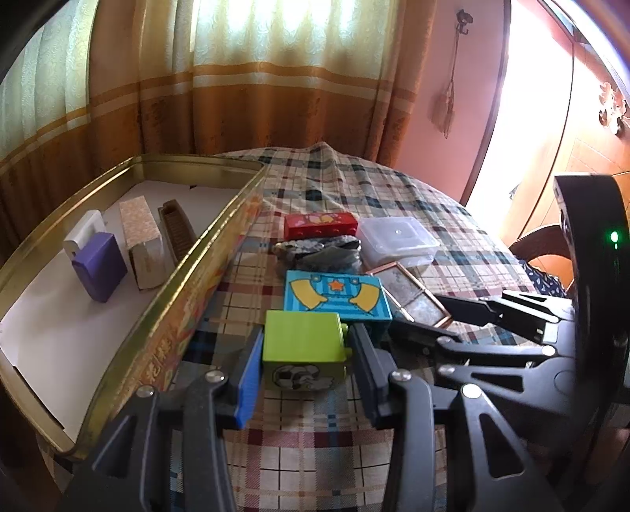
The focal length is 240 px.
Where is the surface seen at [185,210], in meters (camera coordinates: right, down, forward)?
(-0.130, -0.062, 0.226)

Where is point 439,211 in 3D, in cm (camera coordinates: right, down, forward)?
(18.9, -8.3, 30.3)

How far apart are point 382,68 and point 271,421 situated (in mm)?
733

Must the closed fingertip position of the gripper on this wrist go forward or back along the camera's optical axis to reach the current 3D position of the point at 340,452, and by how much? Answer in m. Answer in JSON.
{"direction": "back", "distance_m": 0.031}

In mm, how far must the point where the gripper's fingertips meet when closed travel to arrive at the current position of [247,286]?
71

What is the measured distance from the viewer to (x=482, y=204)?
1019 millimetres

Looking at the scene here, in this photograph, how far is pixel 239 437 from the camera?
101mm

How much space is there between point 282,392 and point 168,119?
0.724 metres

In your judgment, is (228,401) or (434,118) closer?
(228,401)

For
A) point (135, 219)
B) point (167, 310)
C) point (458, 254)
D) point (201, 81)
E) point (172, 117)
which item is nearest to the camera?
point (167, 310)

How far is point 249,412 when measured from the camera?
75 mm

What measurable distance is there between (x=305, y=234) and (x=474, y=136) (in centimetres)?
101.8

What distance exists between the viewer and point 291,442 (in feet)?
0.336

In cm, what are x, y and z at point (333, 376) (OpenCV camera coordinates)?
(1.2, 5.2, 10.8)

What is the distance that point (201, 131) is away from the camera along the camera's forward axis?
0.534 m

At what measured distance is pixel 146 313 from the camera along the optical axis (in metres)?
0.088

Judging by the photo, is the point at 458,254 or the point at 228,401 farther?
the point at 458,254

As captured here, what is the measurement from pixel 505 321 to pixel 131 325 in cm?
25.8

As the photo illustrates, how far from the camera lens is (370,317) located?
0.131 m

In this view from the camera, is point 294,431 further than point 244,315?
No

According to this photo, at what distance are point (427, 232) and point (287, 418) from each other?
0.675 feet

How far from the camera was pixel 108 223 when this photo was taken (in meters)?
0.195

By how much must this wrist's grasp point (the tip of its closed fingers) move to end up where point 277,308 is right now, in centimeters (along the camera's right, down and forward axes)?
(-2.2, -0.7, 3.8)

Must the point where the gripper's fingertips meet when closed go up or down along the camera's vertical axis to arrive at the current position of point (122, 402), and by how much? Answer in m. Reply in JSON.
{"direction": "down", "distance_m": 0.020}

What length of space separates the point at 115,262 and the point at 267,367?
0.142 metres

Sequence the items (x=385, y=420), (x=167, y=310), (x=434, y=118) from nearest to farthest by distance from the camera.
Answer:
(x=385, y=420) < (x=167, y=310) < (x=434, y=118)

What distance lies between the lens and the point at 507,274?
0.712 ft
